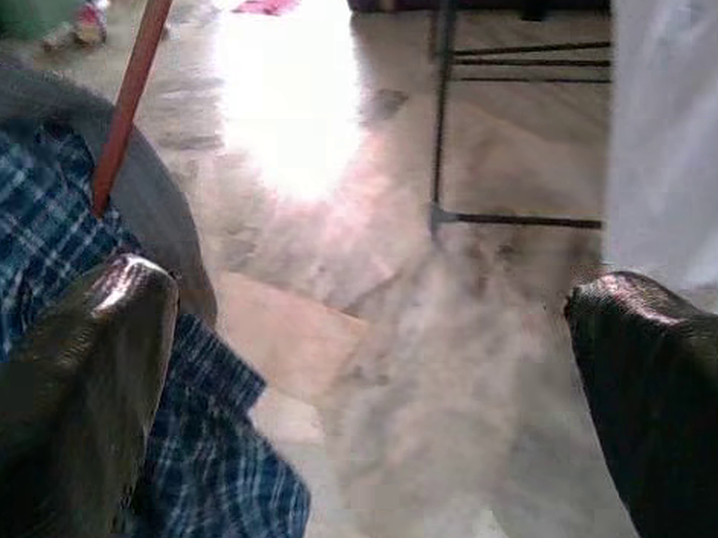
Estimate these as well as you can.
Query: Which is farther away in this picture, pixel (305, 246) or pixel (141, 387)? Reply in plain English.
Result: Pixel (305, 246), I'd say.
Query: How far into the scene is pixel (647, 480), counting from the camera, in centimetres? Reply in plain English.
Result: That's 8.1 cm.
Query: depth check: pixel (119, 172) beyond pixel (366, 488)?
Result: no
